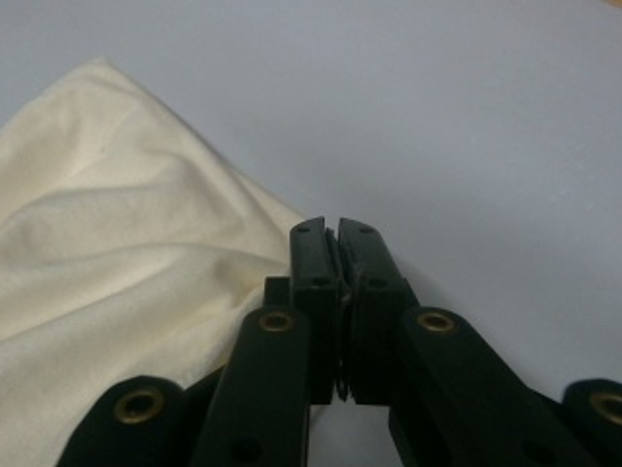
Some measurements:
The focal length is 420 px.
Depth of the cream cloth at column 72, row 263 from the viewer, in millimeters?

That's 96 mm.

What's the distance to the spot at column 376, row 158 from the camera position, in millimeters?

Maybe 138 mm.

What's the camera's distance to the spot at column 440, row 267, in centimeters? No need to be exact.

About 12 cm from the camera.

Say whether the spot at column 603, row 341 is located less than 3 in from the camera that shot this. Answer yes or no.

No

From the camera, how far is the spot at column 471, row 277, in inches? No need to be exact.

5 in from the camera.

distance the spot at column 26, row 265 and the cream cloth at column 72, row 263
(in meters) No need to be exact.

roughly 0.01 m

